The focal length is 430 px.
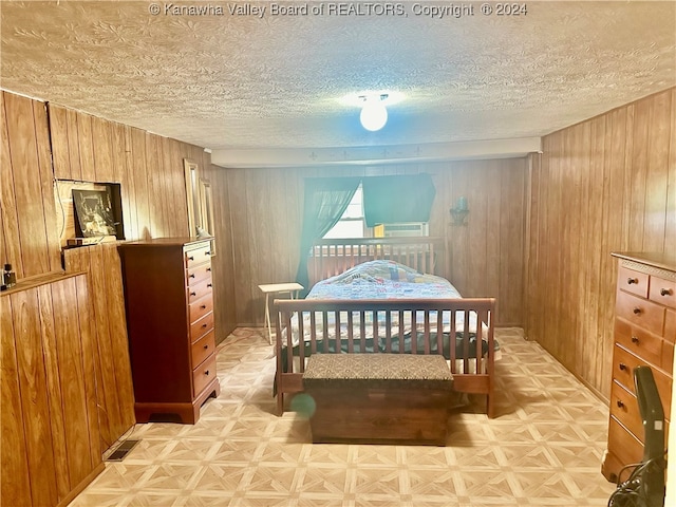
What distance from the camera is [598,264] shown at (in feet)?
10.8

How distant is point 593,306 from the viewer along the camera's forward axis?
3.37m

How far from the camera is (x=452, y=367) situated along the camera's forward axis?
119 inches

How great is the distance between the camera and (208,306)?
3.44 m

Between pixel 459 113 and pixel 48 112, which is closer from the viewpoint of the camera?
pixel 48 112

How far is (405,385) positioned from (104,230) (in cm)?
222

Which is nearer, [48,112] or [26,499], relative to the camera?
[26,499]

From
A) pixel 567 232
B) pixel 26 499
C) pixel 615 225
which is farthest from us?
pixel 567 232

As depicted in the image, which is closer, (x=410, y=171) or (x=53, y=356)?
(x=53, y=356)

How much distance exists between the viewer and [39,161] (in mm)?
2273

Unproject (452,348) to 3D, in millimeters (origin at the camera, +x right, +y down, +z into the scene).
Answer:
(813, 671, 3037)

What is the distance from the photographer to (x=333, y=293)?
4129mm

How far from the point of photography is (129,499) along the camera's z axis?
2.30m

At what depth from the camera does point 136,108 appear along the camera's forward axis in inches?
102

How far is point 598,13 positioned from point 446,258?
4.00 metres

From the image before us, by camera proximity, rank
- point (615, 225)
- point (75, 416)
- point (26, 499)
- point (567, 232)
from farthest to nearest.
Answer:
point (567, 232) → point (615, 225) → point (75, 416) → point (26, 499)

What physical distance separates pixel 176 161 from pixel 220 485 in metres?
2.77

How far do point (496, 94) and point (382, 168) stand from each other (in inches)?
112

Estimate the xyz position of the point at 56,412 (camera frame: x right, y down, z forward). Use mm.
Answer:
(-1409, 796, 2143)

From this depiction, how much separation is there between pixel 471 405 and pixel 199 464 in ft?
6.49

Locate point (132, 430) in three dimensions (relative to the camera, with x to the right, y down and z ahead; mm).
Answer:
(-1459, 1257, 3039)

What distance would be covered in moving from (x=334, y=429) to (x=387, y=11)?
2.38 m

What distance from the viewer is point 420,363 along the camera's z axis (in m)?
2.85
